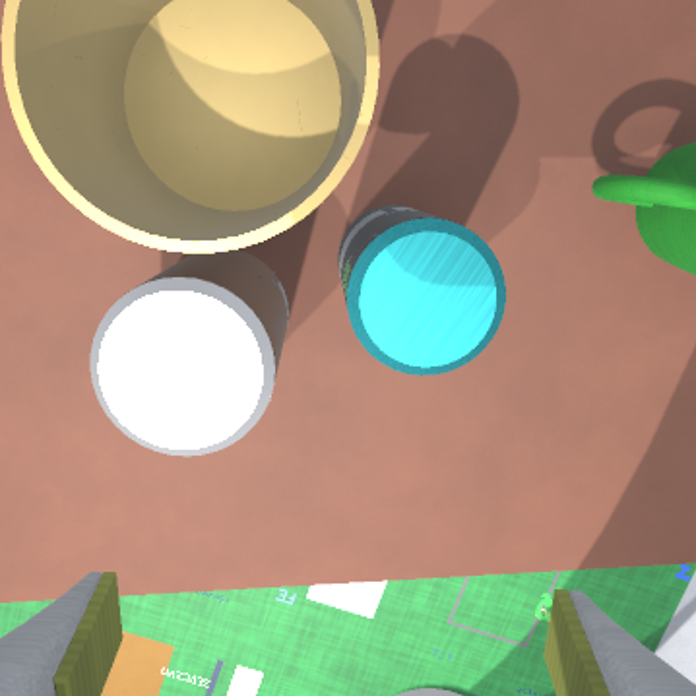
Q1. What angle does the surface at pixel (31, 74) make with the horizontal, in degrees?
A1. approx. 90 degrees

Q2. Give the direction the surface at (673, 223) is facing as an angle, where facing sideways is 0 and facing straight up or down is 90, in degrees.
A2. approx. 4 degrees

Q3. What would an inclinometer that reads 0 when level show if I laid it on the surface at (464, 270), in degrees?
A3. approx. 0 degrees

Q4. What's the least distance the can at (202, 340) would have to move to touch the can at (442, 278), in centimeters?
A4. approx. 2.9 centimetres

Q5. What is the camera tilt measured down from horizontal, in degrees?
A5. approx. 77 degrees

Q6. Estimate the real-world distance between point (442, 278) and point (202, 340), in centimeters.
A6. approx. 8.5 centimetres

